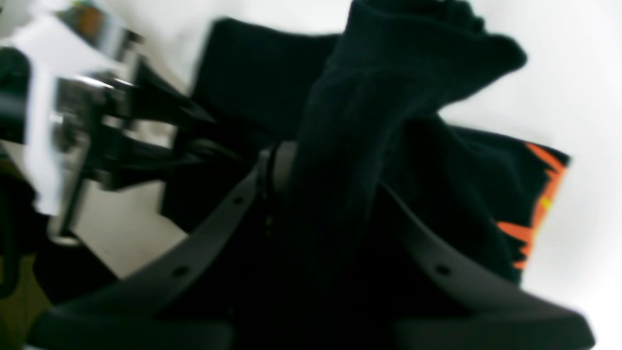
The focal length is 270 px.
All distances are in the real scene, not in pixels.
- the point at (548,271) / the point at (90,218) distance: 428 mm
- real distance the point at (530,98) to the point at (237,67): 247 mm
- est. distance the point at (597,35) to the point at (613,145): 80 mm
